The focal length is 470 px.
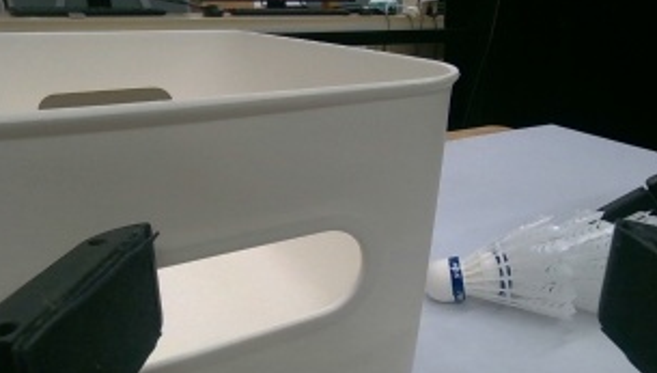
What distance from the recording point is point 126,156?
0.301 feet

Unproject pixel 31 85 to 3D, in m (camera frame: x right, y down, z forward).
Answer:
(-0.185, -0.063, 0.293)

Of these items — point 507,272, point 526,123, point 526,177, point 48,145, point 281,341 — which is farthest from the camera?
point 526,123

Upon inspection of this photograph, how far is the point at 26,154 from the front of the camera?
8.4cm

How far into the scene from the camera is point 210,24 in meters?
1.447

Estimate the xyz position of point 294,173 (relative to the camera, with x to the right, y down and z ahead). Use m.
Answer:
(-0.008, -0.003, 0.111)

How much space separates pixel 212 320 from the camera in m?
0.249

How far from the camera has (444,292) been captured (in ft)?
0.919

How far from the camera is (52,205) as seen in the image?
3.49 inches

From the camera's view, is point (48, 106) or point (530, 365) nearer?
point (530, 365)

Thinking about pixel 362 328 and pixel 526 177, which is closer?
pixel 362 328

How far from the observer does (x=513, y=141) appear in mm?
622

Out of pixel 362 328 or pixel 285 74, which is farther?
pixel 285 74

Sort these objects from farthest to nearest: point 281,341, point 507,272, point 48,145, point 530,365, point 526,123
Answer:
point 526,123 > point 507,272 > point 530,365 > point 281,341 > point 48,145

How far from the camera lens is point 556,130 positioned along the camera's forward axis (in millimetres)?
679

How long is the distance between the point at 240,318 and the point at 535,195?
1.045 ft

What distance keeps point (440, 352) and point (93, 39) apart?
0.283m

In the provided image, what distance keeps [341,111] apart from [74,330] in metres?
0.073

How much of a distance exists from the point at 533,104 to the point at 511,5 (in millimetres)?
302

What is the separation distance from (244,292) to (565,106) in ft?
4.191

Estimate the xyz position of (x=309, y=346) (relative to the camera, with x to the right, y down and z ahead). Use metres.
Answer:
(-0.006, 0.047, 0.134)

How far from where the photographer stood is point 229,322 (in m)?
0.248

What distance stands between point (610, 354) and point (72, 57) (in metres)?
0.358
